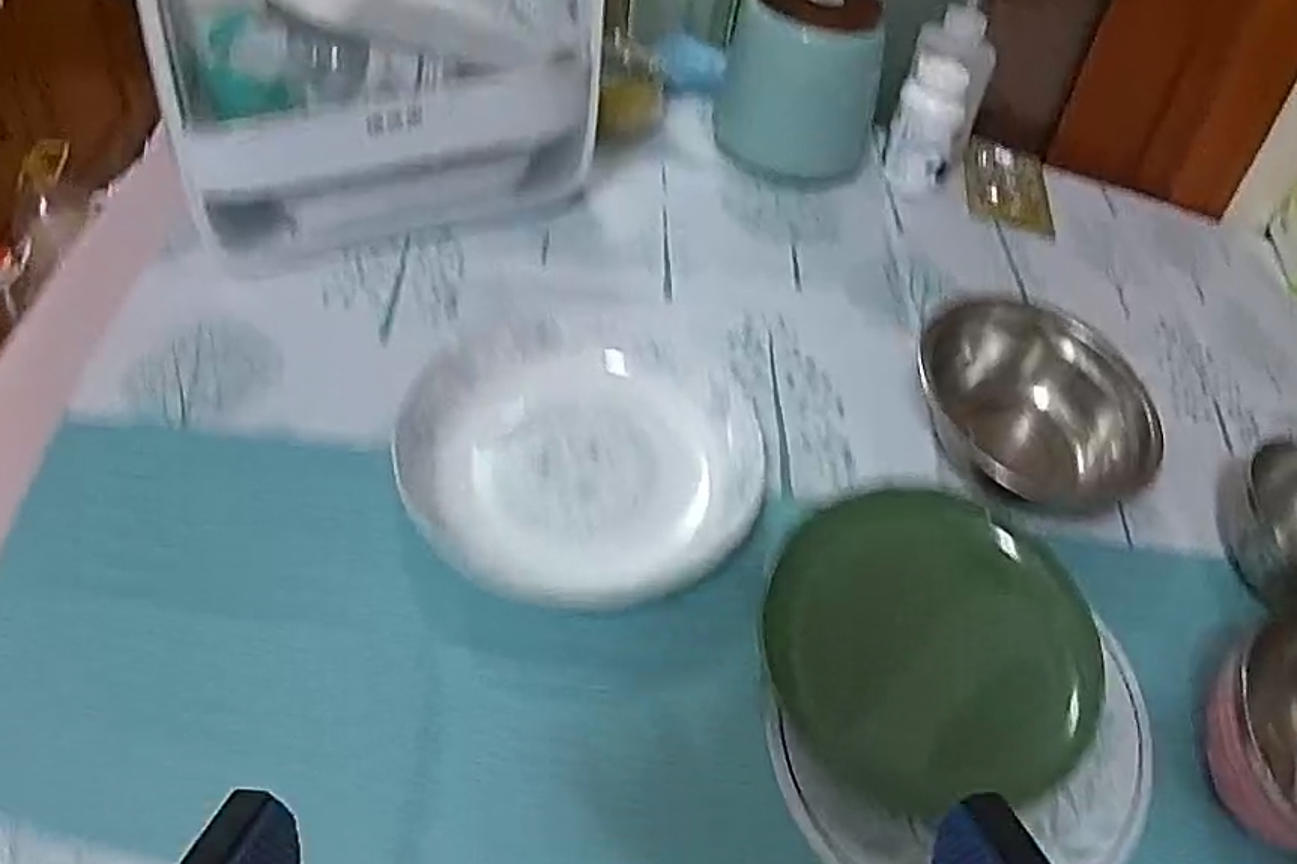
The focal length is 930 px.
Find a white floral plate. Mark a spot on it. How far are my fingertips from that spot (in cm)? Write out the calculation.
Where the fingertips would meet: pixel (604, 802), depth ~ 13.1 cm
White floral plate: pixel (574, 468), depth ~ 46.0 cm
Ahead = object depth - fingertip depth = 46.0 - 13.1 = 32.9 cm
Right of the fingertips ~ -1.5 cm
Down from the fingertips ~ -8.1 cm
Distance = sqrt(ahead**2 + right**2 + down**2) = sqrt(32.9**2 + (-1.5)**2 + (-8.1)**2) = 33.9 cm
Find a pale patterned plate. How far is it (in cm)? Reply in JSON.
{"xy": [1091, 819], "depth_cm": 38.3}
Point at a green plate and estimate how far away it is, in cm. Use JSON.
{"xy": [932, 657], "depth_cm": 41.8}
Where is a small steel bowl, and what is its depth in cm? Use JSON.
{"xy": [1033, 400], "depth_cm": 50.4}
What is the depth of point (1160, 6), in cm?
53.8
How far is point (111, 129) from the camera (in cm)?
152.9
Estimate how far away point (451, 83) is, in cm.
45.0
